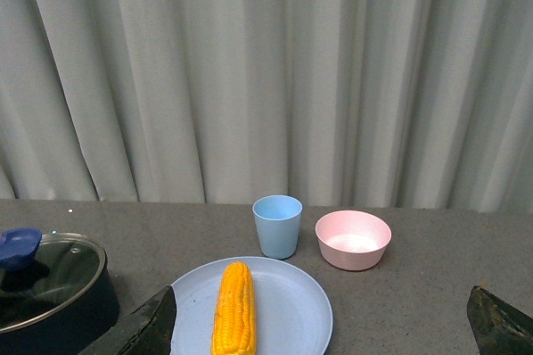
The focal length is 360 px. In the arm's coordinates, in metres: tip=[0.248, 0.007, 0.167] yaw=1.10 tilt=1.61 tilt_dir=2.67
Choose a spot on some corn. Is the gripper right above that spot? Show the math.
Corn: pixel (233, 313)
Going straight down, the gripper lands: below the image
Offset right in the image ~ -0.074 m
Offset up in the image ~ 0.228 m
Image right, in the arm's axes = (cos(yaw), sin(yaw)) = (cos(1.10), sin(1.10)) = (0.454, 0.891)
Image up, in the arm's axes = (-sin(yaw), cos(yaw)) = (-0.891, 0.454)
Move = offset right * image right + offset up * image up = -0.074 * (0.454, 0.891) + 0.228 * (-0.891, 0.454) = (-0.237, 0.038) m
Target = tip + move = (0.248, 0.007) + (-0.237, 0.038) = (0.011, 0.045) m
Distance to move = sqrt((-0.237)**2 + 0.038**2) = 0.240 m
Lined up (within 0.02 m)? 0.240 >= 0.02, so no
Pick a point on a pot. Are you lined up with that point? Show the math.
Pot: pixel (53, 323)
Going straight down, the gripper lands: below the image
Offset right in the image ~ -0.256 m
Offset up in the image ~ 0.194 m
Image right, in the arm's axes = (cos(yaw), sin(yaw)) = (cos(1.10), sin(1.10)) = (0.454, 0.891)
Image up, in the arm's axes = (-sin(yaw), cos(yaw)) = (-0.891, 0.454)
Move = offset right * image right + offset up * image up = -0.256 * (0.454, 0.891) + 0.194 * (-0.891, 0.454) = (-0.289, -0.140) m
Target = tip + move = (0.248, 0.007) + (-0.289, -0.140) = (-0.041, -0.133) m
Distance to move = sqrt((-0.289)**2 + (-0.140)**2) = 0.321 m
Lined up (within 0.02 m)? 0.321 >= 0.02, so no
